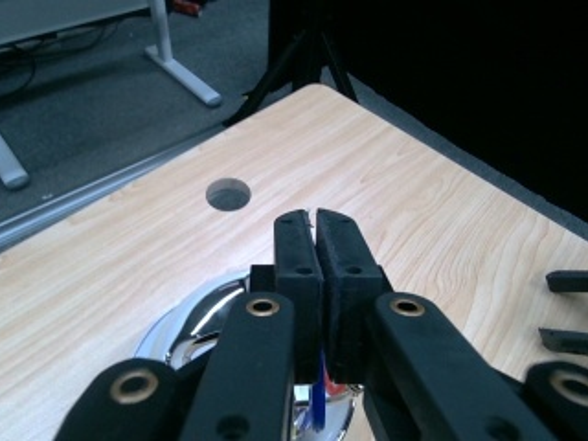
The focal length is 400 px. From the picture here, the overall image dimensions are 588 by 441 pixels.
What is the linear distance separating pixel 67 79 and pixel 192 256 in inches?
60.96

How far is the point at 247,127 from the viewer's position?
0.511 meters

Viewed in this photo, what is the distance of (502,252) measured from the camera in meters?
0.436

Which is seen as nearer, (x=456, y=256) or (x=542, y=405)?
(x=542, y=405)

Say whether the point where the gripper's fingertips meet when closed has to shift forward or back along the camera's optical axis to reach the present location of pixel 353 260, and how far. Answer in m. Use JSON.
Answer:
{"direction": "back", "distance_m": 0.027}

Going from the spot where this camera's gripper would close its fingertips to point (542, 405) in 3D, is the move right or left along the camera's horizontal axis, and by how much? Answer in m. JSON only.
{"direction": "right", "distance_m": 0.030}

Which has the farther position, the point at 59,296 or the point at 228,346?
the point at 59,296

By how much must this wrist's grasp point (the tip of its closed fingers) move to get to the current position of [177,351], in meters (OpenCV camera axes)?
(-0.068, 0.065, 0.103)

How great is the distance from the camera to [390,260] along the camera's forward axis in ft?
1.351

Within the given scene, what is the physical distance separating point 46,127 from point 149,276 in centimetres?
131.4

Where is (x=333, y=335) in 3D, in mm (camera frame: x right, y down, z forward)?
(8, 24, 83)

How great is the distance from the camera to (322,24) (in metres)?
1.387

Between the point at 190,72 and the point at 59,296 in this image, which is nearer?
the point at 59,296

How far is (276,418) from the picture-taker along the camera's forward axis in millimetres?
49

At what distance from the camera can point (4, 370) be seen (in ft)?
0.983

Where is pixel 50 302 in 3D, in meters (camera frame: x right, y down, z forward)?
(-0.214, 0.072, 0.338)

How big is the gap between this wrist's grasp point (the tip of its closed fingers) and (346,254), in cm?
2.6

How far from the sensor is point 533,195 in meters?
1.270

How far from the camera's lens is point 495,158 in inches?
51.27

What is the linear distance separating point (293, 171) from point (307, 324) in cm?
39.9

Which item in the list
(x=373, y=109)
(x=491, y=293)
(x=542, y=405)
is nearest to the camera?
(x=542, y=405)

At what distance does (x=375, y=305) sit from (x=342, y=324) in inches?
0.40

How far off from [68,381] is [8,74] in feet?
5.643

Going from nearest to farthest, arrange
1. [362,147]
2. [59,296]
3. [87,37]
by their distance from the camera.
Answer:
1. [59,296]
2. [362,147]
3. [87,37]

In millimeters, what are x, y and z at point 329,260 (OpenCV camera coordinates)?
(8, 9, 87)

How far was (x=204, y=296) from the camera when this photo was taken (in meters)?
0.235

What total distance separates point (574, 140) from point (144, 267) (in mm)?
1184
